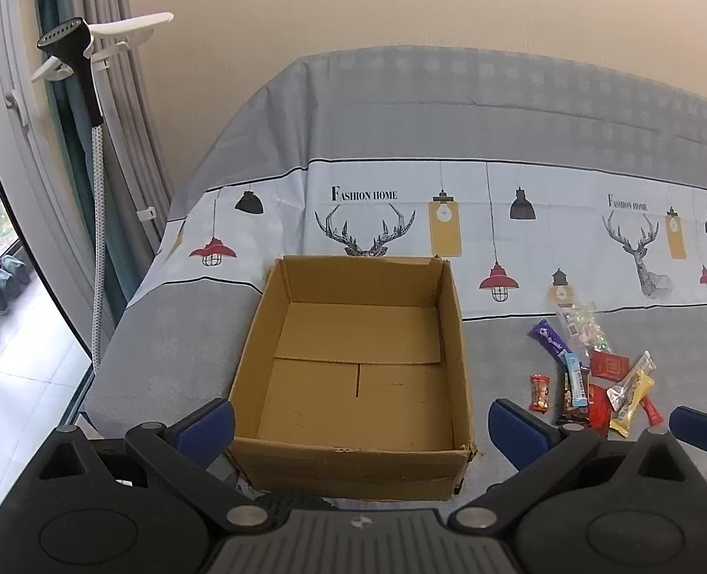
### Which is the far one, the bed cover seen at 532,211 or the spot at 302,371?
the bed cover seen at 532,211

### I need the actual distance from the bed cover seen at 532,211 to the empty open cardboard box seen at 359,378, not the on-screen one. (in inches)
19.5 in

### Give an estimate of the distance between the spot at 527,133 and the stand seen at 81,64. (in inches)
38.2 in

